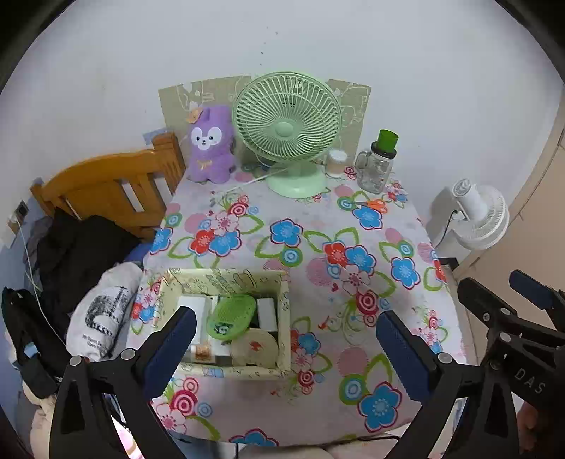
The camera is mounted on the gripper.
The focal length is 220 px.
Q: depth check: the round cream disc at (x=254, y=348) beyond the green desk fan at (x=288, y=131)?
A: No
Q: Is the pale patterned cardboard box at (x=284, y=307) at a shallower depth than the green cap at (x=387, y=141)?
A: Yes
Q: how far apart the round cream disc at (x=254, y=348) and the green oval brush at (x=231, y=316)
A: Somewhere around 0.061 meters.
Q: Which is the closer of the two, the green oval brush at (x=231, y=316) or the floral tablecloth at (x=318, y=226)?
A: It's the green oval brush.
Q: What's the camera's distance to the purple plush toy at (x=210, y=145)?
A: Depth: 0.507 meters.
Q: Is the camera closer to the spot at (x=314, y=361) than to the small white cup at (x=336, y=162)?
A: Yes
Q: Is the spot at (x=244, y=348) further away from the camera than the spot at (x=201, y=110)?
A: No
